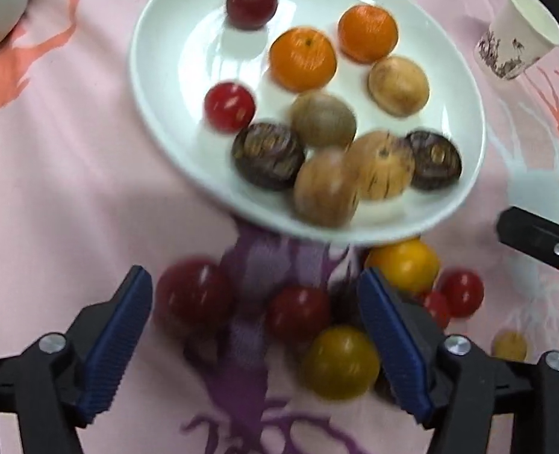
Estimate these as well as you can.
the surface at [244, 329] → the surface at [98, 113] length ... 15.6 centimeters
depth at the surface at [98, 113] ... 20.2 centimeters
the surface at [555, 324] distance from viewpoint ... 24.0 centimeters
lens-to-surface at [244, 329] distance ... 19.1 centimeters
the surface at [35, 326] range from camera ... 16.0 centimeters
